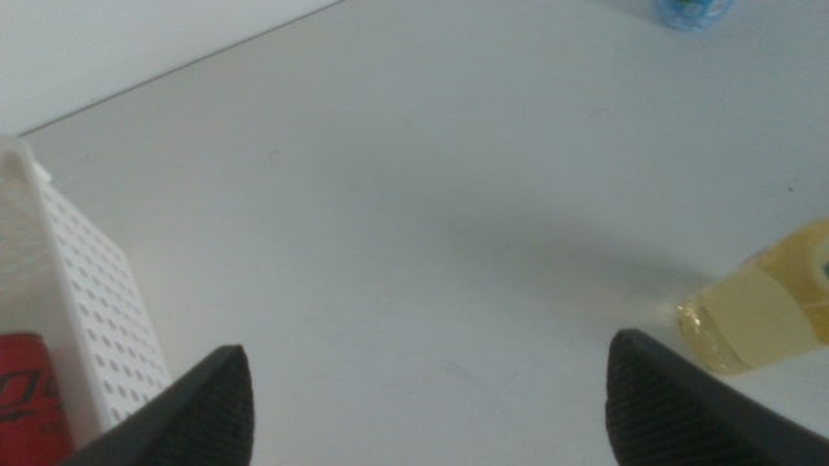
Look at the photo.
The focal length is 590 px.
1. left or right of the gripper, the tea bottle seen at column 764, row 317?
Aligning the TCP with the tea bottle seen at column 764, row 317 requires a shift to the right.
2. Which direction, left or right, aligns the end effector with the red can seen at column 26, row 396?
In this image, the red can seen at column 26, row 396 sits on the gripper's left.
3. Along the gripper's forward direction, how far do the fingertips have left to the tea bottle seen at column 764, row 317? Roughly is fine.
To be level with the tea bottle seen at column 764, row 317, the gripper must still advance 20 cm.
4. How much higher or lower than the tool line is the red can seen at column 26, row 396, as seen by the wrist camera? Roughly is fine.
The up/down move of the end effector in its own frame that lines it up with the red can seen at column 26, row 396 is 14 cm down.
